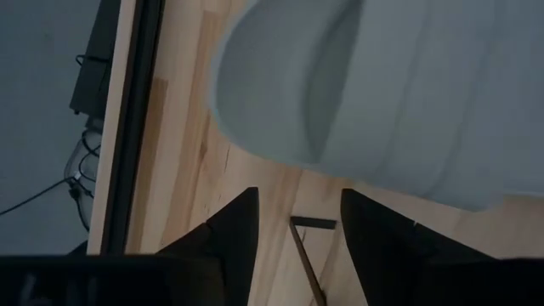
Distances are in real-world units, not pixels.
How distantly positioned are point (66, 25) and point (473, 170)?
4.465 ft

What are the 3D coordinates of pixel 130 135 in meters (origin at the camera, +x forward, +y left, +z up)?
(0.280, 0.147, 0.020)

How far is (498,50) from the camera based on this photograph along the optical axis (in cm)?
10.4

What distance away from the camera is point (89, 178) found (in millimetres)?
1119

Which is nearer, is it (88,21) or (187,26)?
(187,26)

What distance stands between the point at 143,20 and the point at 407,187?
270 millimetres

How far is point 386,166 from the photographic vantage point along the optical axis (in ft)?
0.39

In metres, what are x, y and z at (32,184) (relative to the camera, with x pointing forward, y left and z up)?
(1.121, 0.994, -0.118)

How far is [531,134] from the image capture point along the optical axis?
11.1 cm

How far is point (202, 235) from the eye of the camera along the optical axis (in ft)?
0.22

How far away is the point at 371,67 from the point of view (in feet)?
0.35

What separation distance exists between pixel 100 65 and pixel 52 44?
68.8 cm

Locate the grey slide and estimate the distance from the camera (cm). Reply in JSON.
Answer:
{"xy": [383, 93], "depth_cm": 10.8}

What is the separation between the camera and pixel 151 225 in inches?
12.39

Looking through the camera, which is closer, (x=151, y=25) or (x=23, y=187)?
(x=151, y=25)

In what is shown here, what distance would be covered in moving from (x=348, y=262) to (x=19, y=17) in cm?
139.8

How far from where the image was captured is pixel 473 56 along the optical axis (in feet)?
0.34
